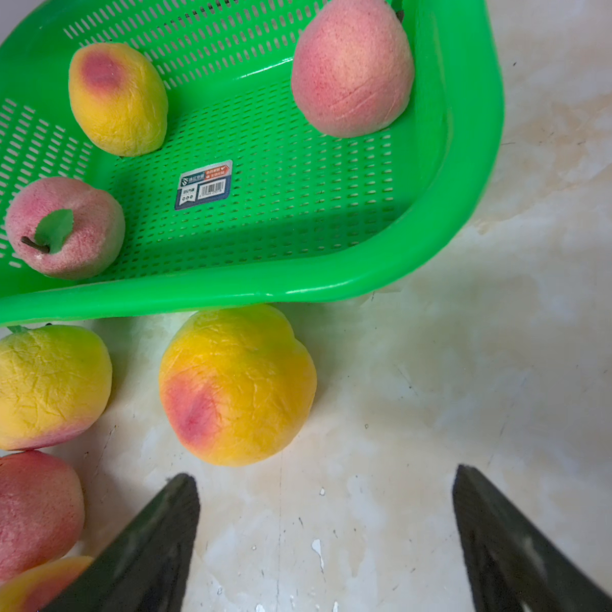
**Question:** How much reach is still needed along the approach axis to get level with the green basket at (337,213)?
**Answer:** 6.9 inches

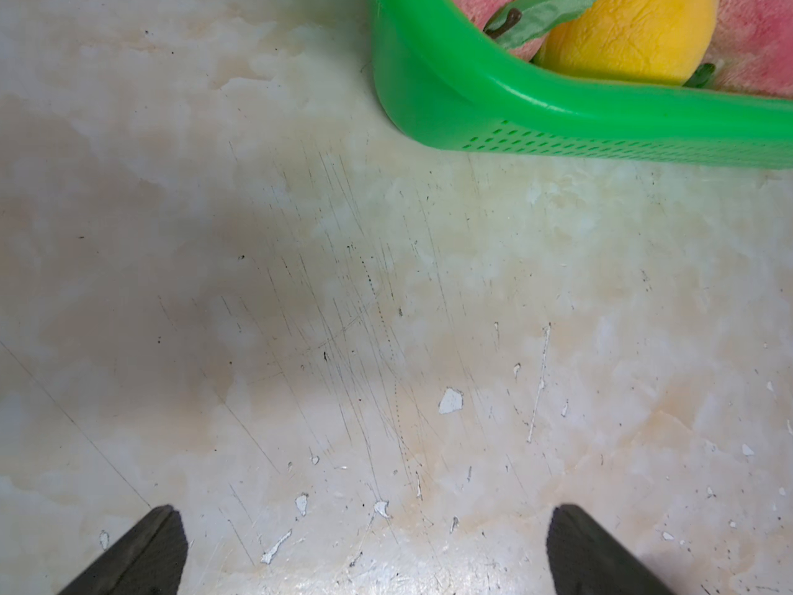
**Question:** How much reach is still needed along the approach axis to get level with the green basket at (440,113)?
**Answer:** 4.4 inches

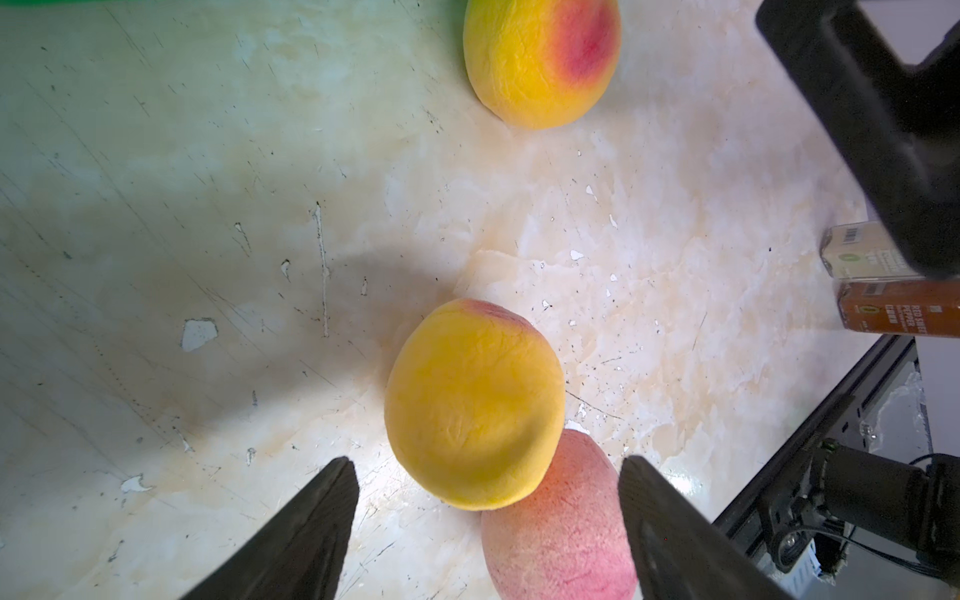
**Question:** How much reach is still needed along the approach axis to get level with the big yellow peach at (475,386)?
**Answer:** 0.9 inches

